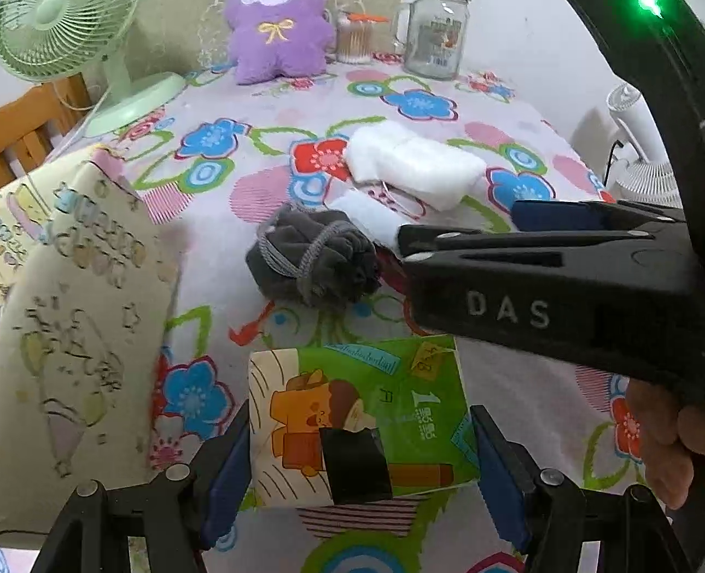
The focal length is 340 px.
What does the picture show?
A black gripper is at a small green pack with a cartoon design, on a table covered with a flowered cloth.
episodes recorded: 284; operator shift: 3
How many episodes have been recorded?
284 episodes have been recorded.
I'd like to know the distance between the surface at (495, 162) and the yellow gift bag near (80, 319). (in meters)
0.307
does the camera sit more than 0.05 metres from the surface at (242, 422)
yes
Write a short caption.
A black gripper reaches for a green cartoon pack on a flowery tablecloth.
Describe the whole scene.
A table with a colorful floral cloth holds a green cartoon-printed pack, a dark grey pouch, some white soft items and a pale yellow bag with drawings on it. At the back are a green fan, a purple plush-like item, a container of cotton swabs and a glass jar. Black gripper parts reach in from the right and the bottom, and someone's fingers show at the right edge.
